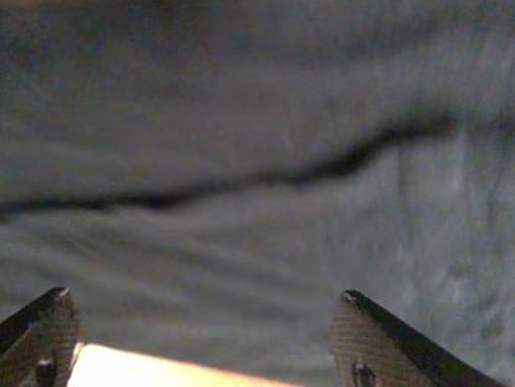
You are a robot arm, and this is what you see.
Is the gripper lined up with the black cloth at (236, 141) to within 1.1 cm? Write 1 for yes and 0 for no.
0
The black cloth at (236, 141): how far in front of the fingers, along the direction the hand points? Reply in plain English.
The forward distance from the fingertips along the approach axis to the black cloth at (236, 141) is 14.2 cm.
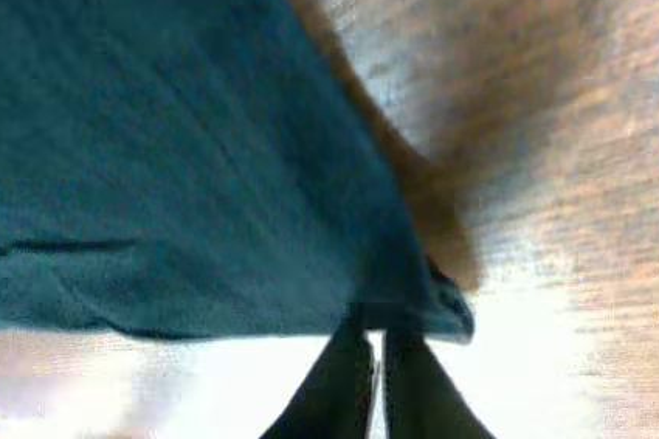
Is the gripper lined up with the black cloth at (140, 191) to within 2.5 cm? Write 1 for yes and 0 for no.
0
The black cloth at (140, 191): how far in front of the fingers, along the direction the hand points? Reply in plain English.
The forward distance from the fingertips along the approach axis to the black cloth at (140, 191) is 0.5 cm.
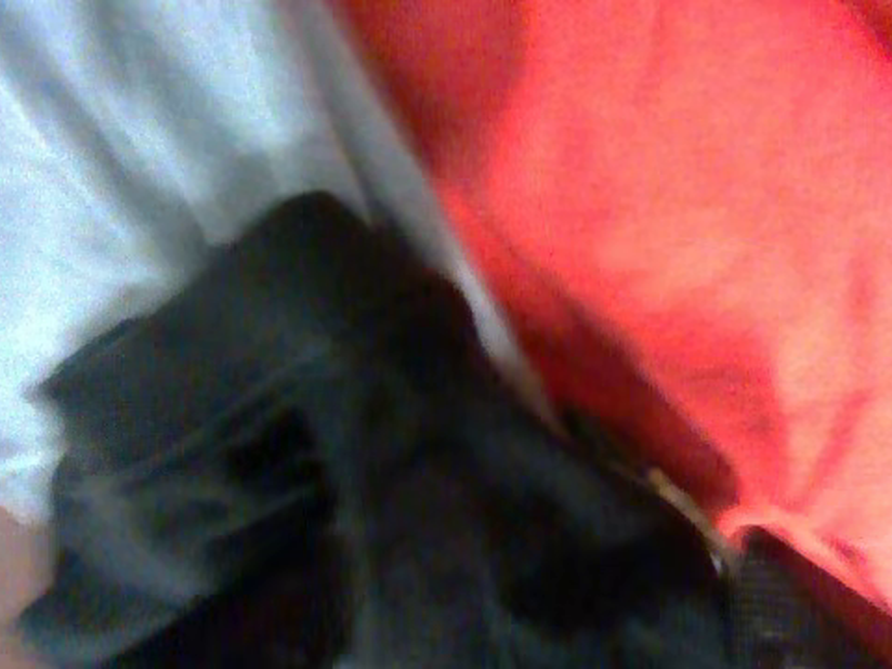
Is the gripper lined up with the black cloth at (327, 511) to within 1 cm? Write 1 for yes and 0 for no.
0
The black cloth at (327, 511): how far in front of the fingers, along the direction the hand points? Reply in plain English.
The forward distance from the fingertips along the approach axis to the black cloth at (327, 511) is 0.6 cm.
